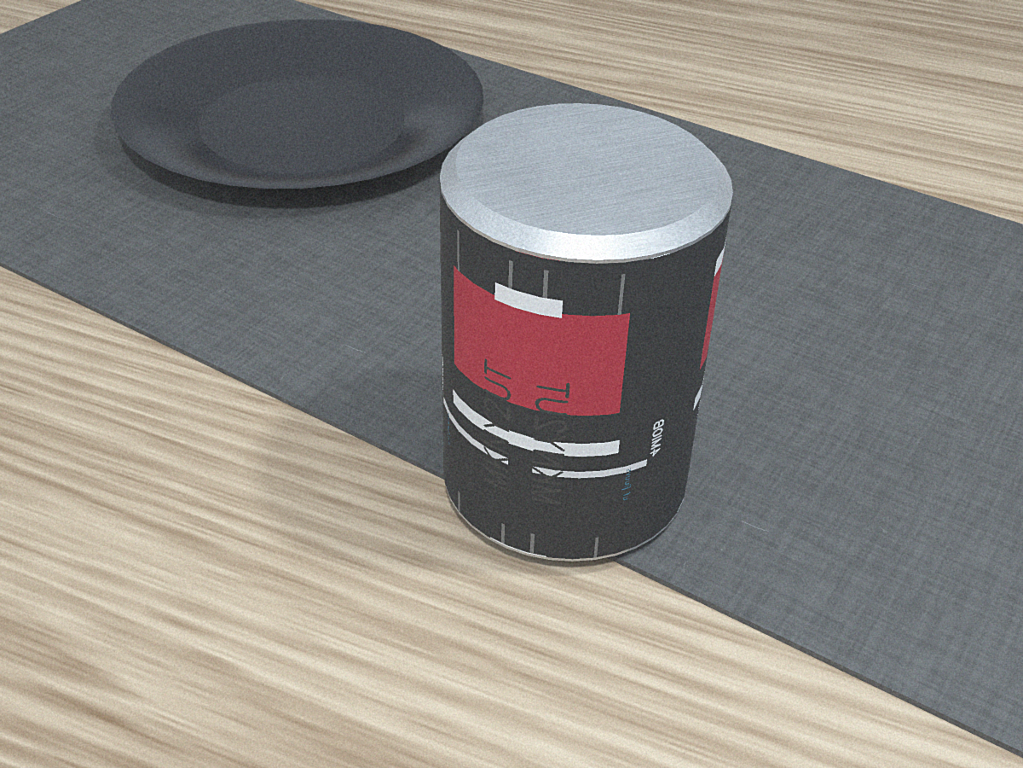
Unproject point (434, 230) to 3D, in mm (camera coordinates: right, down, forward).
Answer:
(-30, -60, 488)

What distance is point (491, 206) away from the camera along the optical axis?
0.964 feet

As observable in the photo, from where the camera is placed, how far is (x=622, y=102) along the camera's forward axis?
57.7 cm

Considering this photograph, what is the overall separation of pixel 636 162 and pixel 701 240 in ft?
0.10

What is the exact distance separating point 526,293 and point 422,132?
0.25 m

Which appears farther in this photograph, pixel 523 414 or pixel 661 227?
pixel 523 414

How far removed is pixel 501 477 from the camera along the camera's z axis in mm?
337

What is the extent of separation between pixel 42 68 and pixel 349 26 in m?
0.15

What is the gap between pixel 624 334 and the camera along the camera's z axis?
300 mm

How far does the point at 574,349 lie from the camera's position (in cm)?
30.2

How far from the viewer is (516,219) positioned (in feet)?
0.95

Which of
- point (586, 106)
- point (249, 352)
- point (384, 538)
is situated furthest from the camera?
point (249, 352)

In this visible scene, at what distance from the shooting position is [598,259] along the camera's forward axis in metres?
0.28

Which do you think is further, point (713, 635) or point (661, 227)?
point (713, 635)

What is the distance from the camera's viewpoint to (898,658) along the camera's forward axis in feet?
1.09

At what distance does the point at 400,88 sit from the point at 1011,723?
380mm

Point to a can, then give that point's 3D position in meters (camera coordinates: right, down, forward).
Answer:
[575,323], at (0.015, -0.014, 0.297)

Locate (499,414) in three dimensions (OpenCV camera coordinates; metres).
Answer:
(-0.003, 0.008, 0.323)
